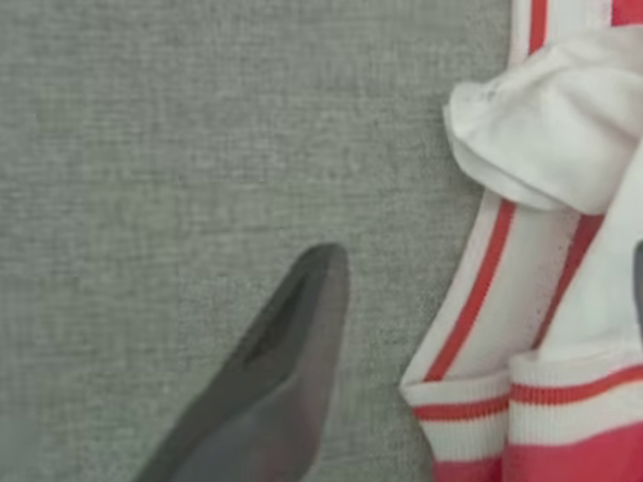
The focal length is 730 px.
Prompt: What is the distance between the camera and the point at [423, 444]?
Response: approx. 15.2 cm

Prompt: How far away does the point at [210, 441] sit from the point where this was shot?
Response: approx. 7.6 cm

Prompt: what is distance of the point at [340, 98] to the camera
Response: approx. 15.7 cm

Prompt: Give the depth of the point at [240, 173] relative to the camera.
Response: approx. 15.5 cm

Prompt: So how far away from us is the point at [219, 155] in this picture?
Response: approx. 15.5 cm

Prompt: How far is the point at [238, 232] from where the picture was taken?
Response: approx. 15.4 cm

